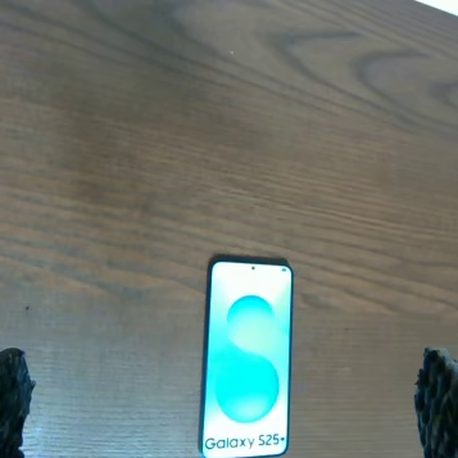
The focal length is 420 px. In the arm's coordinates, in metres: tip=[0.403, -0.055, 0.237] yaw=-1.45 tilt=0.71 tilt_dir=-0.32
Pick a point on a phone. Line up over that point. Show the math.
Phone: at (249, 294)
Where the gripper would land: (122, 327)
Gap right in the picture: about 0.102 m
Gap up in the picture: about 0.026 m
Picture right, in the arm's axes = (cos(yaw), sin(yaw)) = (cos(-1.45), sin(-1.45)) = (0.121, -0.993)
Picture up, in the arm's axes = (-sin(yaw), cos(yaw)) = (0.993, 0.121)
Move = gap right * picture right + gap up * picture up = 0.102 * (0.121, -0.993) + 0.026 * (0.993, 0.121) = (0.038, -0.098) m
New position = tip + move = (0.403, -0.055) + (0.038, -0.098) = (0.441, -0.153) m
Length of the move = sqrt(0.038^2 + (-0.098)^2) = 0.105 m
Lined up before the move (within 0.02 m)? 0.105 >= 0.02, so no
